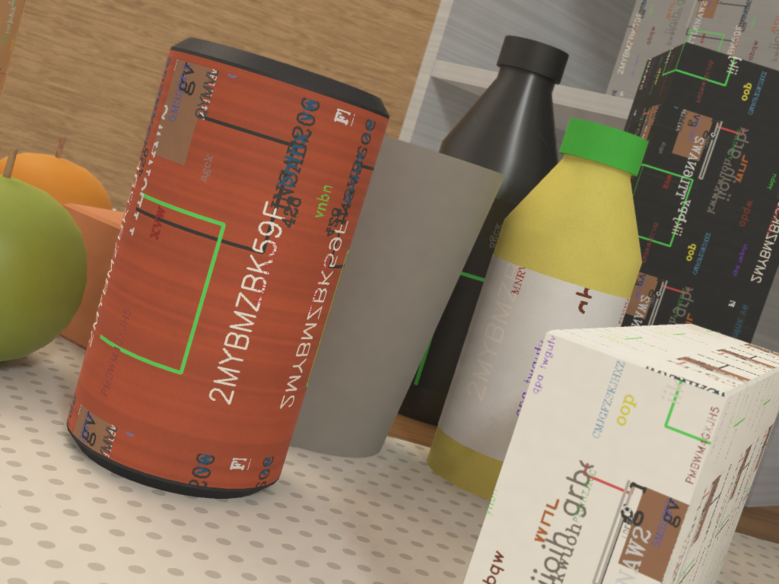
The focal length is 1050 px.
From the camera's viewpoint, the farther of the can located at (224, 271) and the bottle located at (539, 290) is the bottle.
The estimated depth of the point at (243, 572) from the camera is 256 millimetres.
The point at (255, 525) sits 289 millimetres from the camera.
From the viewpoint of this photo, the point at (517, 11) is 710 millimetres away.
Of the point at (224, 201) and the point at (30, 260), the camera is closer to the point at (224, 201).
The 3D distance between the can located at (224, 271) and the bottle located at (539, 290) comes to 133 millimetres.
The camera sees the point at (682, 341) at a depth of 285 millimetres.
